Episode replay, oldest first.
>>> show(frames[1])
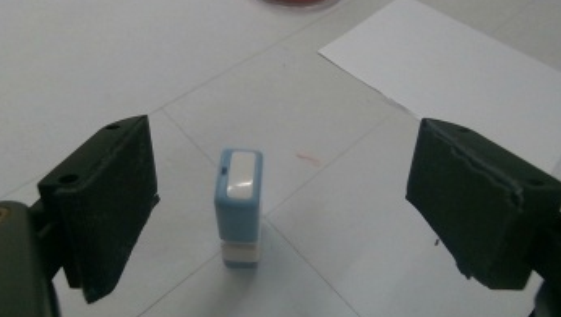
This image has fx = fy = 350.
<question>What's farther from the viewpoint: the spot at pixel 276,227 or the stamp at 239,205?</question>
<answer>spot at pixel 276,227</answer>
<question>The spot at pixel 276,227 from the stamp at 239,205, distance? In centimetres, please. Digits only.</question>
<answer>6.2</answer>
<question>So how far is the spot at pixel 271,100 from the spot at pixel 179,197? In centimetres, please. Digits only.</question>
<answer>8.1</answer>
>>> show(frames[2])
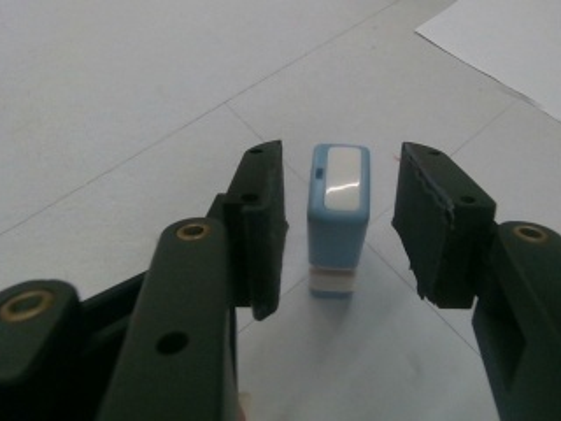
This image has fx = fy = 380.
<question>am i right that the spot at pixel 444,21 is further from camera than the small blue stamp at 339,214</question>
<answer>yes</answer>
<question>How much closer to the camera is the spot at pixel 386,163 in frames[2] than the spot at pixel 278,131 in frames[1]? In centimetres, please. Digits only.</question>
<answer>3.9</answer>
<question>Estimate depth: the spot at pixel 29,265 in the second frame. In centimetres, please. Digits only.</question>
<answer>15.3</answer>
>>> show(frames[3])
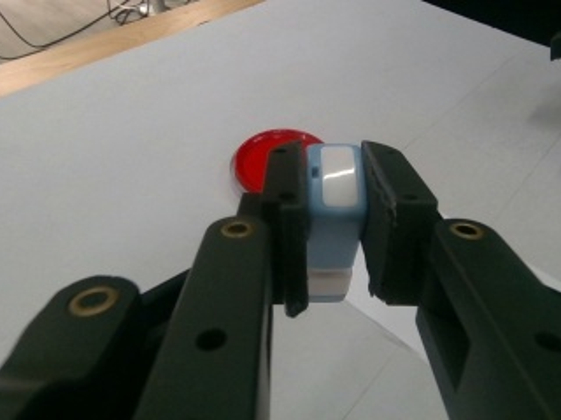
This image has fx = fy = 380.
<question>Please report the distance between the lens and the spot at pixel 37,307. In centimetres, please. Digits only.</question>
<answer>22.4</answer>
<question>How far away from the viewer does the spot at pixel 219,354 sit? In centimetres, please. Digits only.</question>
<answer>5.2</answer>
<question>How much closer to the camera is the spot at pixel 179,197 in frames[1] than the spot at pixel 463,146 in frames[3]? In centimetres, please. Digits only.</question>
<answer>14.9</answer>
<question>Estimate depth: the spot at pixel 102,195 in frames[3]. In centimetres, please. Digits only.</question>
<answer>27.8</answer>
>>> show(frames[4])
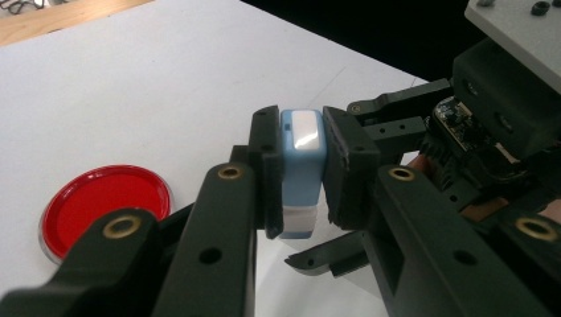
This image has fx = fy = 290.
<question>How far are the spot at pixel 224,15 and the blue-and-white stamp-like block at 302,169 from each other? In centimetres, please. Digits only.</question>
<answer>41.6</answer>
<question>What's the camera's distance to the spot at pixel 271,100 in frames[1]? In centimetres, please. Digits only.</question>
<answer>21.3</answer>
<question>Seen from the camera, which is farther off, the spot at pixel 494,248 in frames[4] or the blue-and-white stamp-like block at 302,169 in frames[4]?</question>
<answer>blue-and-white stamp-like block at 302,169 in frames[4]</answer>
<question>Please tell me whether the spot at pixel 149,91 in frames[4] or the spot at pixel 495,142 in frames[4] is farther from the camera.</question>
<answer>spot at pixel 149,91 in frames[4]</answer>
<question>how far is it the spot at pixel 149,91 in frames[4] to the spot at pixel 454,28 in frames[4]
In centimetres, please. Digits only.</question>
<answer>64.1</answer>
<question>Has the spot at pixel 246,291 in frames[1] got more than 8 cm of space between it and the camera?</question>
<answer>yes</answer>
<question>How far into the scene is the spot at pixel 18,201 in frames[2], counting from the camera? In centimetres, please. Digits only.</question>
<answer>16.7</answer>
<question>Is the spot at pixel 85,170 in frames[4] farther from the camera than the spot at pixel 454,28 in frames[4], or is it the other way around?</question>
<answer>spot at pixel 454,28 in frames[4]</answer>
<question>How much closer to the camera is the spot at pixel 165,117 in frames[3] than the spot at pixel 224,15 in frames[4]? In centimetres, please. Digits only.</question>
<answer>10.4</answer>
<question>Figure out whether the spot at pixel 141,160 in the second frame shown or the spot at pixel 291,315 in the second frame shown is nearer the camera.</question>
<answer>spot at pixel 291,315 in the second frame shown</answer>
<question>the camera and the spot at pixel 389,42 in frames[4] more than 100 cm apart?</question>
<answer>no</answer>
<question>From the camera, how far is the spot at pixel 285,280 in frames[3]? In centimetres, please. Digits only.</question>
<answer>8.9</answer>
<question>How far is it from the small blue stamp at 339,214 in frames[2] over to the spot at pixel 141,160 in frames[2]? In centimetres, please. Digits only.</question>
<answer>11.2</answer>
